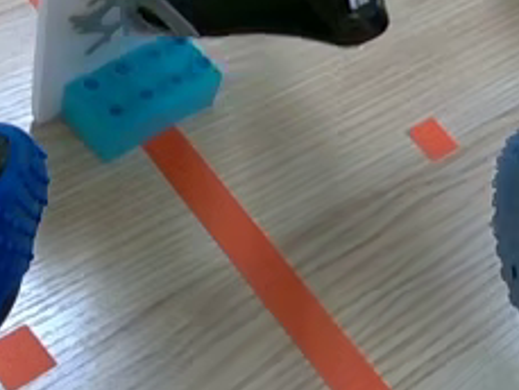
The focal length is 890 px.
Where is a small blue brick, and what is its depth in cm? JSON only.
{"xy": [164, 80], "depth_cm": 38.5}
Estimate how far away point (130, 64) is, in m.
0.386
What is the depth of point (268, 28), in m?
0.310
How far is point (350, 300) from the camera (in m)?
0.359
